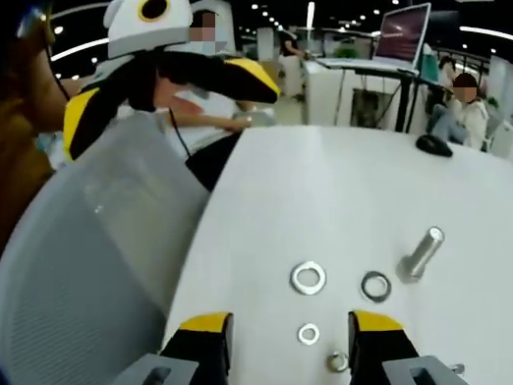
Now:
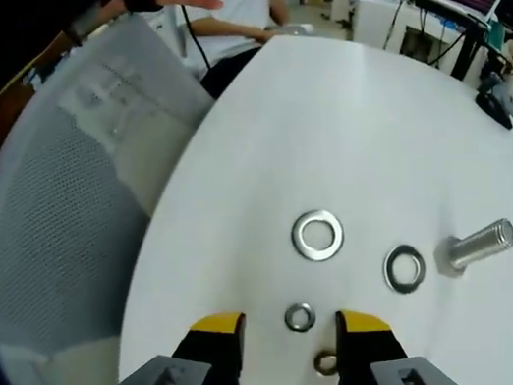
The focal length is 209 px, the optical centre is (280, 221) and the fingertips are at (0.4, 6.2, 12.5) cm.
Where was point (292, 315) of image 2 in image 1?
[301, 333]
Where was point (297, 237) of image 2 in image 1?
[294, 281]
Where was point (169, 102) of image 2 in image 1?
[167, 192]
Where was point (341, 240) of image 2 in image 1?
[325, 277]
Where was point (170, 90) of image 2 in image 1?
[167, 181]
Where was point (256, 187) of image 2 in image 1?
[257, 254]
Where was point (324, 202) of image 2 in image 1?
[308, 256]
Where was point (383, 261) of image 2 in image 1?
[358, 285]
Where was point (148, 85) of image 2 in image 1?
[149, 176]
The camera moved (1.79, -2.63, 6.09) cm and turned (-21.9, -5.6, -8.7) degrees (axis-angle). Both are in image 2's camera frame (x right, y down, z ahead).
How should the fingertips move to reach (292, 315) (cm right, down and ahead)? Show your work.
In image 1: (301, 333)
Lens distortion: too large to triangulate
Depth ≈ 12.3 cm
Right of the camera ≈ 0.7 cm
Down from the camera ≈ 6.0 cm
From the fingertips = (right, down, depth) - fingertips = (0.7, 6.0, 12.3) - (0.4, 6.2, 12.5) = (0.3, -0.2, -0.2) cm
Would closing now pinch that exact spot? yes
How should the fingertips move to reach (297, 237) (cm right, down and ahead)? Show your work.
In image 1: (294, 281)
Lens distortion: too large to triangulate
Depth ≈ 14.0 cm
Right of the camera = (x - centre x) × depth / focal length = (297 - 280) × 14.0 / 209 = 1.1 cm
Down from the camera = (y - centre y) × depth / focal length = (237 - 221) × 14.0 / 209 = 1.1 cm
From the fingertips = (right, down, depth) - fingertips = (1.1, 1.1, 14.0) - (0.4, 6.2, 12.5) = (0.7, -5.1, 1.5) cm
Would closing now pinch that exact spot? no
